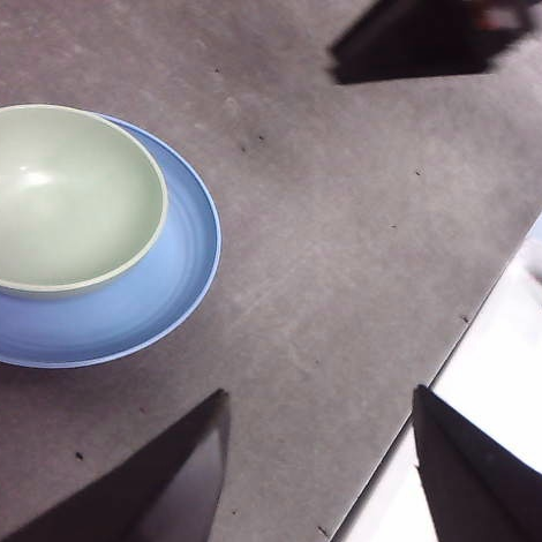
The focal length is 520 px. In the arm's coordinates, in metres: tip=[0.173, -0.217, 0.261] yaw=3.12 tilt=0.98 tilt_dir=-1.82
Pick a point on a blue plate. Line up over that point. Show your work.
Blue plate: at (100, 325)
Spot straight below the gripper: (202, 540)
Error right in the picture ~ -0.078 m
Error up in the picture ~ 0.104 m
Picture right, in the arm's axes = (cos(yaw), sin(yaw)) = (cos(3.12), sin(3.12)) = (-1.000, 0.022)
Picture up, in the arm's axes = (-sin(yaw), cos(yaw)) = (-0.022, -1.000)
Move = error right * picture right + error up * picture up = -0.078 * (-1.000, 0.022) + 0.104 * (-0.022, -1.000) = (0.076, -0.106) m
Goal = tip + move = (0.173, -0.217) + (0.076, -0.106) = (0.249, -0.323) m
Distance to move = sqrt(0.076**2 + (-0.106)**2) = 0.130 m
Lined up to begin with (within 0.02 m)? 0.130 >= 0.02, so no
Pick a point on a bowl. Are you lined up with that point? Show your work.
Bowl: at (57, 196)
Spot straight below the gripper: (202, 540)
Error right in the picture ~ -0.121 m
Error up in the picture ~ 0.185 m
Picture right, in the arm's axes = (cos(yaw), sin(yaw)) = (cos(3.12), sin(3.12)) = (-1.000, 0.022)
Picture up, in the arm's axes = (-sin(yaw), cos(yaw)) = (-0.022, -1.000)
Move = error right * picture right + error up * picture up = -0.121 * (-1.000, 0.022) + 0.185 * (-0.022, -1.000) = (0.117, -0.188) m
Goal = tip + move = (0.173, -0.217) + (0.117, -0.188) = (0.290, -0.405) m
Distance to move = sqrt(0.117**2 + (-0.188)**2) = 0.221 m
Lined up (within 0.02 m)? 0.221 >= 0.02, so no
